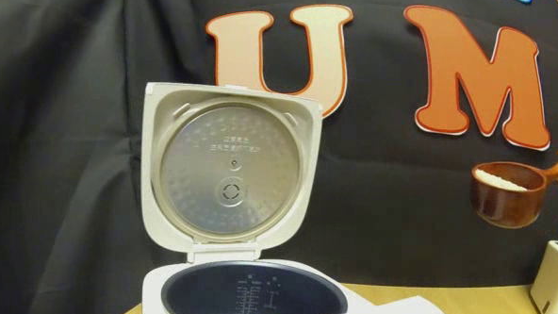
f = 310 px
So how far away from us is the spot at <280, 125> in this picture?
approx. 0.406 m
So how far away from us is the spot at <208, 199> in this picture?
approx. 0.383 m
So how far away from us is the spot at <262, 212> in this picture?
approx. 0.424 m
